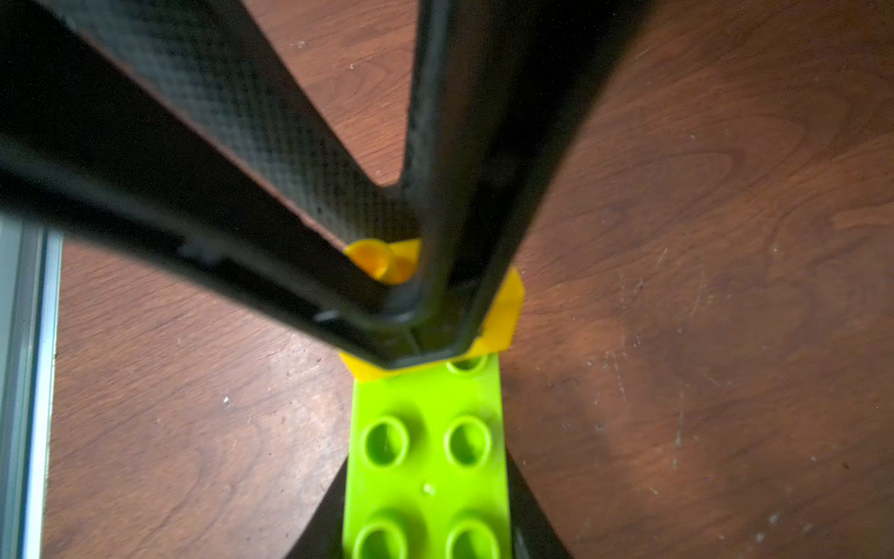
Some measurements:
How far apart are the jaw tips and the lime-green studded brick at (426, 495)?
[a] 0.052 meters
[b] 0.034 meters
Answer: [b]
